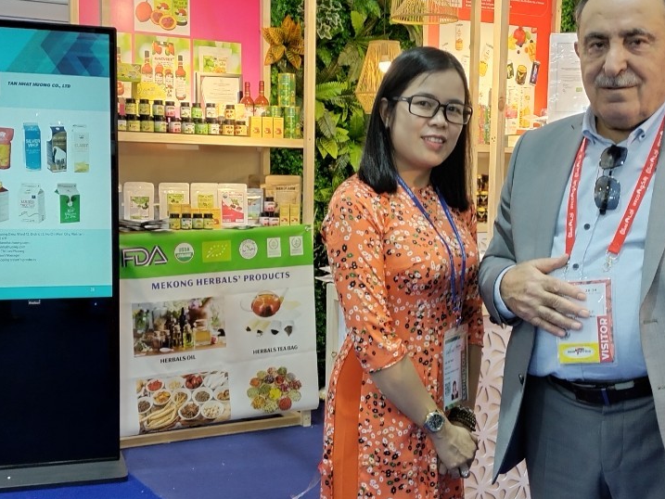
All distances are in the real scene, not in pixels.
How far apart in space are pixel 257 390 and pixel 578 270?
12.9 feet

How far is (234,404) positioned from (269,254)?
906mm

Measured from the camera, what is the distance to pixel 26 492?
4.57 meters

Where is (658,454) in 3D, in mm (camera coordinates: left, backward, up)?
(-666, -1920, -418)

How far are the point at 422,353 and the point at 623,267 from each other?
523 millimetres

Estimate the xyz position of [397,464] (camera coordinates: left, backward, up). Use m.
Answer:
(-0.15, -2.21, -0.50)

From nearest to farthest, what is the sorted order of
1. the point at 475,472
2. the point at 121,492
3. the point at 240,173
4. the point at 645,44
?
1. the point at 645,44
2. the point at 475,472
3. the point at 121,492
4. the point at 240,173

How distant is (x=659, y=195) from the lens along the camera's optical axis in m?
1.87

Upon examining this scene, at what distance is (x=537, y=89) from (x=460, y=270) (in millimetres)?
6348

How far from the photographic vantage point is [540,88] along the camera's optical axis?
8279 millimetres

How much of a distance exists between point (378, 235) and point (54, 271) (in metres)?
2.85

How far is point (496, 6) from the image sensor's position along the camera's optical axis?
11.5 feet

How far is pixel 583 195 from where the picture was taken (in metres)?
2.02

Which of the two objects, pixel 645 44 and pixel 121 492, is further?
pixel 121 492

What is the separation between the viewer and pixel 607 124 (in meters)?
2.02

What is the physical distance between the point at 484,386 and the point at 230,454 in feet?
9.02

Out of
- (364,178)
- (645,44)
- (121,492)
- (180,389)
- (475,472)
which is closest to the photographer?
(645,44)

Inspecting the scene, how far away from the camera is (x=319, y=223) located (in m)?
6.97

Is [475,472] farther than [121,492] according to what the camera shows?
No

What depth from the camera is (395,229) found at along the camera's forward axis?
2152 millimetres

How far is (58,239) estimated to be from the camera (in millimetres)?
4596

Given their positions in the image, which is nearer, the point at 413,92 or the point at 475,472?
the point at 413,92

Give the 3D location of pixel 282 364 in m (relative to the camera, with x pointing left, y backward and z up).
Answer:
(0.30, -5.77, -0.69)
